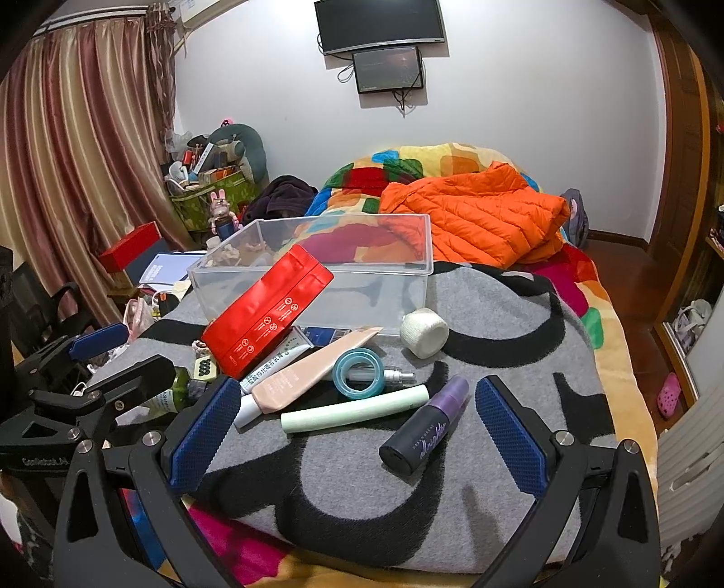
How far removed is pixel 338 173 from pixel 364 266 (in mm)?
677

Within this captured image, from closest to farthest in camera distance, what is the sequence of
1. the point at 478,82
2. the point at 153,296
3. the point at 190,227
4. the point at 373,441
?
1. the point at 373,441
2. the point at 153,296
3. the point at 478,82
4. the point at 190,227

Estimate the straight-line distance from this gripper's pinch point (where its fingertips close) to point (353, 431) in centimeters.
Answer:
7.8

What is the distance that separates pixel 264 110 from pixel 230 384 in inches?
81.86

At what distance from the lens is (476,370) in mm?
218

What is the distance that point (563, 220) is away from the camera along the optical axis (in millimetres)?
475

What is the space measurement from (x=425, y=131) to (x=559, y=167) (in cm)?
93.5

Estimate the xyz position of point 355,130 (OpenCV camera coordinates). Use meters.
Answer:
(-0.005, -1.094, 1.571)

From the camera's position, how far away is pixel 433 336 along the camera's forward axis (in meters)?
0.224

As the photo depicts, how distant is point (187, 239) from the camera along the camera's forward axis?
5.767 ft

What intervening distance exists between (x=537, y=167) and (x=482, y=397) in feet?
6.332

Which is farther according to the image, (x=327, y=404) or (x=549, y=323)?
(x=549, y=323)

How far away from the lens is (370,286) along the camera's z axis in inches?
9.32

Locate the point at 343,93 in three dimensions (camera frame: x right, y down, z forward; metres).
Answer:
(-0.079, -1.310, 1.416)

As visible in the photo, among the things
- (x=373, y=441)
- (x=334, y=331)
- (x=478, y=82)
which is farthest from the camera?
(x=478, y=82)

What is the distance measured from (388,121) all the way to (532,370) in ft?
5.717

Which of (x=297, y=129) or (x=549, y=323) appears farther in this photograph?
(x=297, y=129)

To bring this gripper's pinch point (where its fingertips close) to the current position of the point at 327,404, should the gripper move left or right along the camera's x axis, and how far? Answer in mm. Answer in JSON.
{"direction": "left", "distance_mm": 23}

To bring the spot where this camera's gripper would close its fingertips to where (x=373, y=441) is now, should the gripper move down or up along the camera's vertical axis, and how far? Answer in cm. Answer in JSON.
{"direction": "down", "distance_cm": 6.0}

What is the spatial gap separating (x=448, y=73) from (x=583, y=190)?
1190 mm

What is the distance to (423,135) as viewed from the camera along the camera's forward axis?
4.903 ft

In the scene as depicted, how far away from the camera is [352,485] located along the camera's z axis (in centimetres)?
14.8

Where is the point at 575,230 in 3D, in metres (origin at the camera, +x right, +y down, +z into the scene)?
(1.360, -0.432, 1.296)

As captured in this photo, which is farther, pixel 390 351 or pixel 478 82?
pixel 478 82

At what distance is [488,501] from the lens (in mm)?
125

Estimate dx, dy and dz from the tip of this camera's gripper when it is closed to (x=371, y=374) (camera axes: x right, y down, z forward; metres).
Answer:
(0.011, 0.022, 0.088)

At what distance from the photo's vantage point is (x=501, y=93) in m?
1.162
